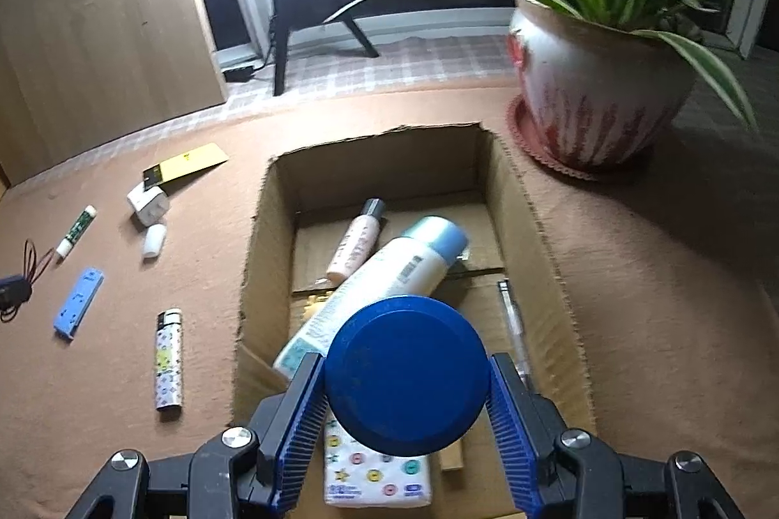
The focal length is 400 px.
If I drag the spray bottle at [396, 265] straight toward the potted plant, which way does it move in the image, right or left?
right
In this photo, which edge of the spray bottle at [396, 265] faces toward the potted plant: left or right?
right
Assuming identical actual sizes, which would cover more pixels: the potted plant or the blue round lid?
the blue round lid
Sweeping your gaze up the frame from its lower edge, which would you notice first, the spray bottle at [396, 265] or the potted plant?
the spray bottle
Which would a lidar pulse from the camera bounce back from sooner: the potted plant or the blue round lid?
the blue round lid
